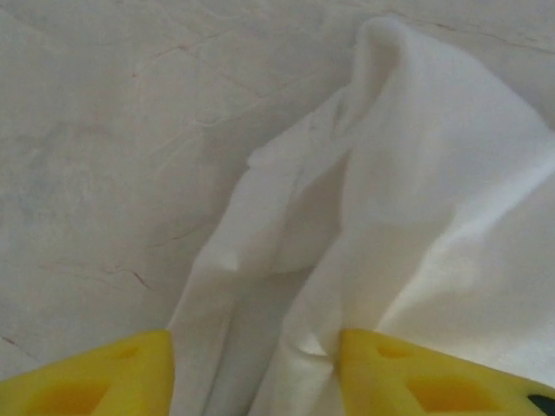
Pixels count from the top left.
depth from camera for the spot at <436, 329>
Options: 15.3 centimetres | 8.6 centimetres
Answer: 8.6 centimetres
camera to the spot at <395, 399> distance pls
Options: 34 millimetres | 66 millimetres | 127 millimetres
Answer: 66 millimetres
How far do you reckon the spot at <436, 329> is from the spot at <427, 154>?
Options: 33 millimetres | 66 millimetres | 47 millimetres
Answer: 33 millimetres
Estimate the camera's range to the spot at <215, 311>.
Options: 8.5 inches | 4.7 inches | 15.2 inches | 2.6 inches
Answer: 4.7 inches
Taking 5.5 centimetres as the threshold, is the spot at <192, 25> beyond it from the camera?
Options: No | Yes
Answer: Yes
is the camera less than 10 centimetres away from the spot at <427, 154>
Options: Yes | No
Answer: Yes
